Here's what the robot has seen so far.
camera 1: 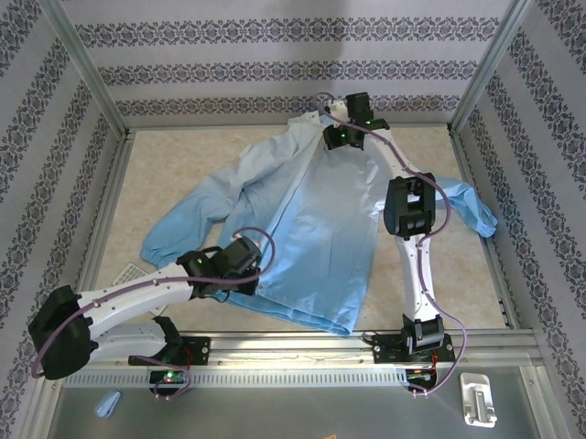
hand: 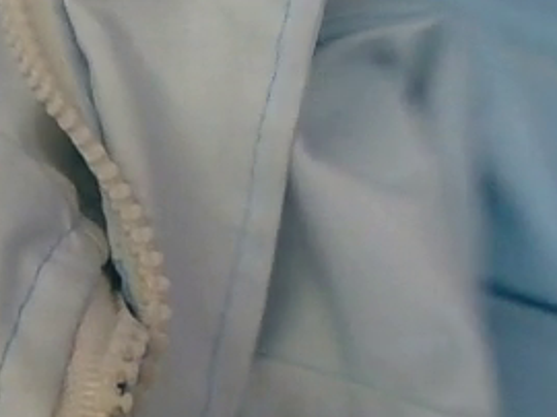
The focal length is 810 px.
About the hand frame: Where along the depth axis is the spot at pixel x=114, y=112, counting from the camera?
4.5 in
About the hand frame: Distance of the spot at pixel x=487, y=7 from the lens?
8.2 in
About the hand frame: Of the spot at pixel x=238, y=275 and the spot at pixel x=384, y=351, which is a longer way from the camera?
the spot at pixel x=384, y=351
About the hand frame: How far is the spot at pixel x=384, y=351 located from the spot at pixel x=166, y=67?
2.7 in
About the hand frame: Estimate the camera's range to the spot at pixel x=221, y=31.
5.0 in
